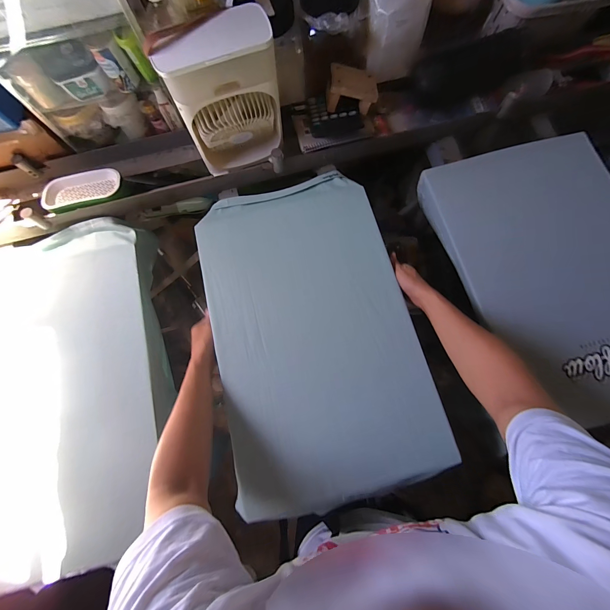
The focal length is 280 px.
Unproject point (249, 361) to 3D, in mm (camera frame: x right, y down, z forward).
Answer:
(-112, 115, 564)

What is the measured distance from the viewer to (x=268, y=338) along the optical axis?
57.3 centimetres

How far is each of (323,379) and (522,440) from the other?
1.071ft

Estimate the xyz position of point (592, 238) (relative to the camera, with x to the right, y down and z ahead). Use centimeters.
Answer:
(69.6, -16.2, 67.2)

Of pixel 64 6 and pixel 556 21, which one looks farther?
pixel 556 21

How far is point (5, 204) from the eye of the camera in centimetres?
71.1

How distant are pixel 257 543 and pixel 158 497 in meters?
0.471

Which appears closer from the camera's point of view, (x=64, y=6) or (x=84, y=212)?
(x=64, y=6)

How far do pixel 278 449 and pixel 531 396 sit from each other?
41.8 centimetres

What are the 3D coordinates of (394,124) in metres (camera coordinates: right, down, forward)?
(0.220, -0.444, 0.683)

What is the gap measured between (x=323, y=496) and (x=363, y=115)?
82.6cm

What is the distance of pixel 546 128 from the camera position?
703mm

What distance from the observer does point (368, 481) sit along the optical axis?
514 mm

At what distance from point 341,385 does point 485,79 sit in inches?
33.97

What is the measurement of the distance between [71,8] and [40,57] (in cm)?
12.3

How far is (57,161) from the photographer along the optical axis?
679 millimetres

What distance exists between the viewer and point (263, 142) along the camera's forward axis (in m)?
0.672

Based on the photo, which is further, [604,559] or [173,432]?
[173,432]

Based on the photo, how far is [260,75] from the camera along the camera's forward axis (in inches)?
19.54

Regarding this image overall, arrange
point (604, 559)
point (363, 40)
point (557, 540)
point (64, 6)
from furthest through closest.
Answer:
1. point (363, 40)
2. point (64, 6)
3. point (557, 540)
4. point (604, 559)

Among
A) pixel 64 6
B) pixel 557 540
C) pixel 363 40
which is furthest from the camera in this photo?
pixel 363 40

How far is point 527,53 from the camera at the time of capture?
66.9cm

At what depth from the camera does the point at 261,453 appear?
53.1 centimetres
